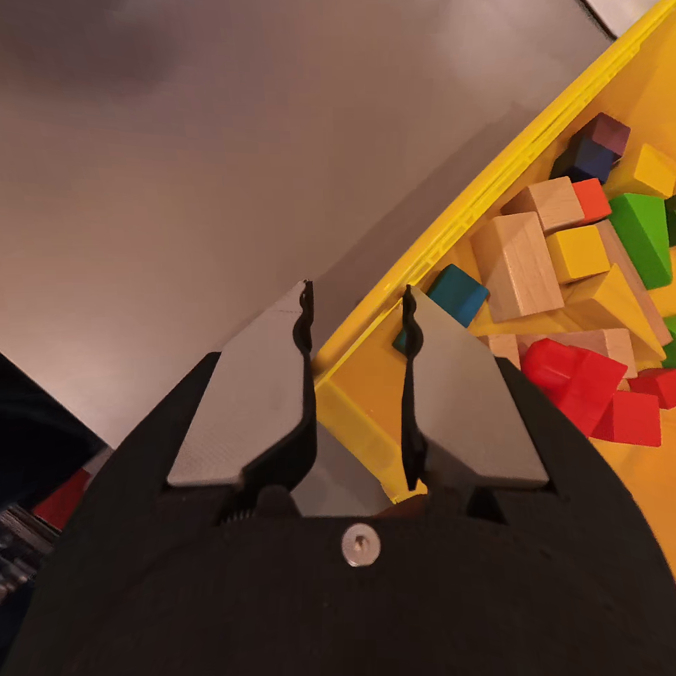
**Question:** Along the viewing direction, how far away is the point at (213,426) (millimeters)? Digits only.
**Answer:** 75

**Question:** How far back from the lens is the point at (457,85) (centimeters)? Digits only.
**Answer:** 22.6

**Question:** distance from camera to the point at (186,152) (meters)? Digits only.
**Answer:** 0.203

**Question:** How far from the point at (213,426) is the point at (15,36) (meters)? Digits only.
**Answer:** 0.286

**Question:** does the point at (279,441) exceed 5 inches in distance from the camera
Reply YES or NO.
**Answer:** NO

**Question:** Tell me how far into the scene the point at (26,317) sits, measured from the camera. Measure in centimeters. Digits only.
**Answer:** 18.7

